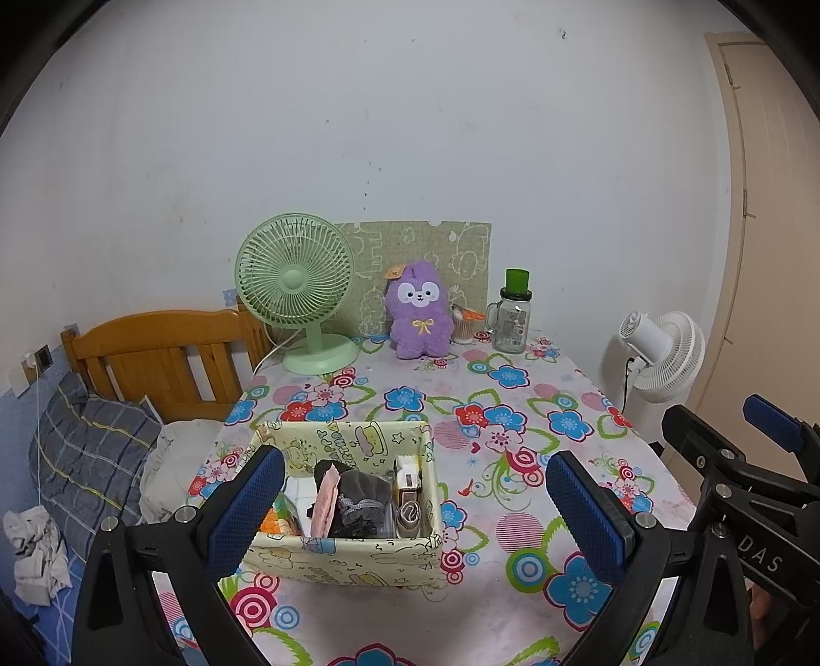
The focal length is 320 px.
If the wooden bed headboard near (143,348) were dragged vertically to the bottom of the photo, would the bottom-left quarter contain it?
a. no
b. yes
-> b
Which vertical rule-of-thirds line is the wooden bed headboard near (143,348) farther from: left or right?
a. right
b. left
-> a
